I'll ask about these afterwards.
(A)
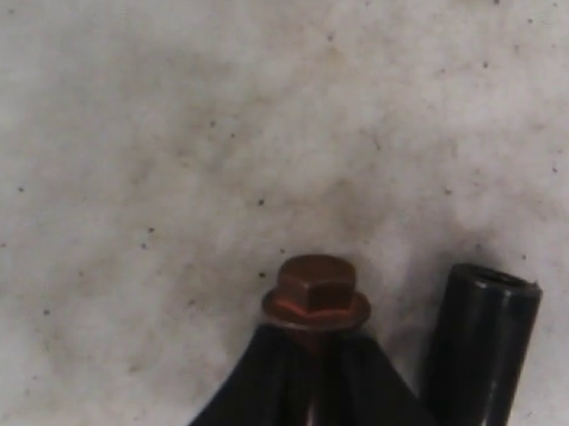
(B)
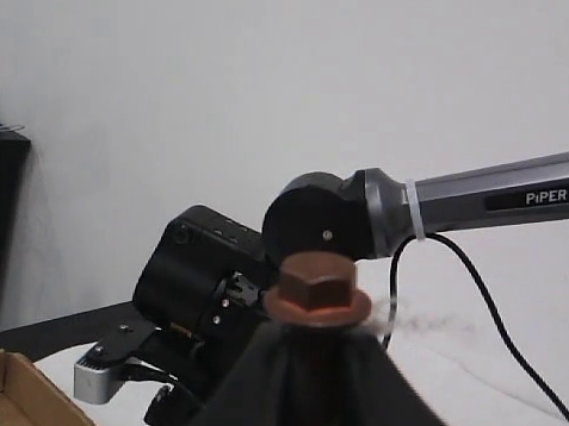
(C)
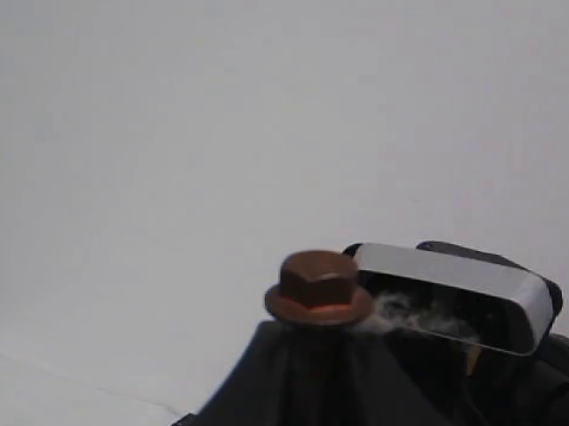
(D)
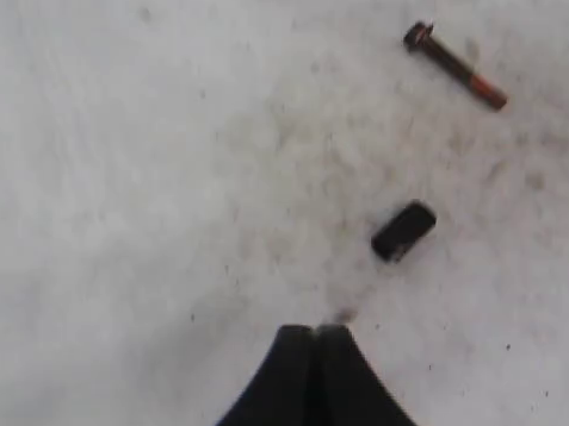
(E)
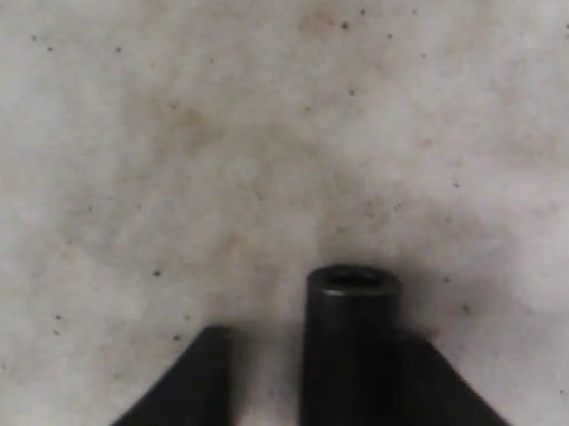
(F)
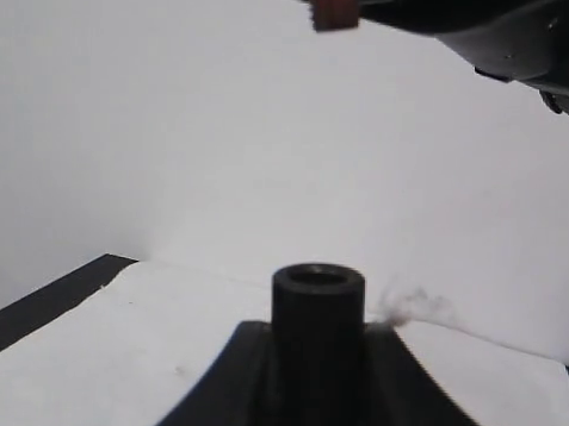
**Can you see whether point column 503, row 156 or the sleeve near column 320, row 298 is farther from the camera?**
point column 503, row 156

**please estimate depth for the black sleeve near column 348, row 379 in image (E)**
10.7 cm

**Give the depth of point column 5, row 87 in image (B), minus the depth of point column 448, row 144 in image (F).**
71.9 cm

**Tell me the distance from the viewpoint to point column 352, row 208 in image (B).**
35.9 cm

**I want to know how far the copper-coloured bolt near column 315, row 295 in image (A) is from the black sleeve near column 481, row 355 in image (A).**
3.5 cm

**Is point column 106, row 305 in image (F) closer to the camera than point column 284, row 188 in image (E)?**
no

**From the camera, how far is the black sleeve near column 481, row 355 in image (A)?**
11.3 cm

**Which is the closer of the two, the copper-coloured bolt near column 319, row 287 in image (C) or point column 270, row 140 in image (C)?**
the copper-coloured bolt near column 319, row 287 in image (C)

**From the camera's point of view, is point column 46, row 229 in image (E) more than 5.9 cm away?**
yes

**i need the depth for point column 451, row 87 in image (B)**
69.5 cm

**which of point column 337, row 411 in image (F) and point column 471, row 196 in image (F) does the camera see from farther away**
point column 471, row 196 in image (F)

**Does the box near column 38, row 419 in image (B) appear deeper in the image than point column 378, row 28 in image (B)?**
no

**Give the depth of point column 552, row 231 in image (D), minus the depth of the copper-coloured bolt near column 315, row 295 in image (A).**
23.8 cm

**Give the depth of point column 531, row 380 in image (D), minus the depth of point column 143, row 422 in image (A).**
19.0 cm

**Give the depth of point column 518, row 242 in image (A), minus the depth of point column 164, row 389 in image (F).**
-47.9 cm

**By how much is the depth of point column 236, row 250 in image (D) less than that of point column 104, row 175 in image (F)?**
50.9 cm

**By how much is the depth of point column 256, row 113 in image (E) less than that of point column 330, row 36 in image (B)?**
67.9 cm

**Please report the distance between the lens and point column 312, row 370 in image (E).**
11.1 cm

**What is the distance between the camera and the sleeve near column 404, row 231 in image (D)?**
30.1 cm

